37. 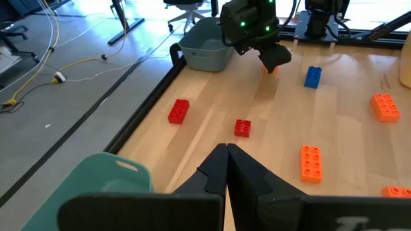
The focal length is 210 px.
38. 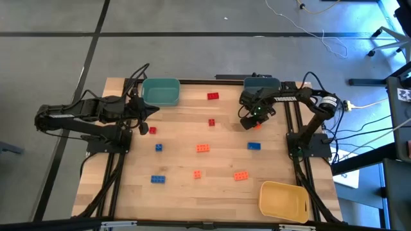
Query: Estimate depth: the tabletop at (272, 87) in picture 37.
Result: 0.55 meters
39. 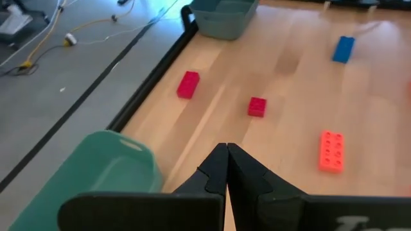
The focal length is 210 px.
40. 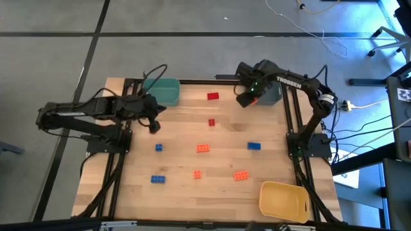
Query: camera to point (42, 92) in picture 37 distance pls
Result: 2.43 meters
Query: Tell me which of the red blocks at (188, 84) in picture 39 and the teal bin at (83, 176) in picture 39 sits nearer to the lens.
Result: The teal bin
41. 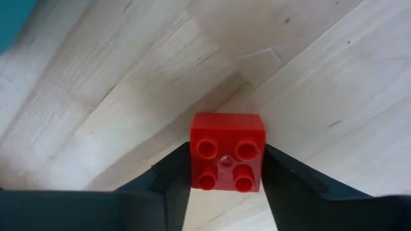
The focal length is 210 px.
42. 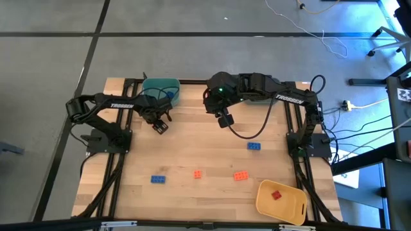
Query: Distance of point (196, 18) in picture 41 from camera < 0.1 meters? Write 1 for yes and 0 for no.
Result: 1
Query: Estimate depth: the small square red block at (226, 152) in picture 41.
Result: 0.09 meters
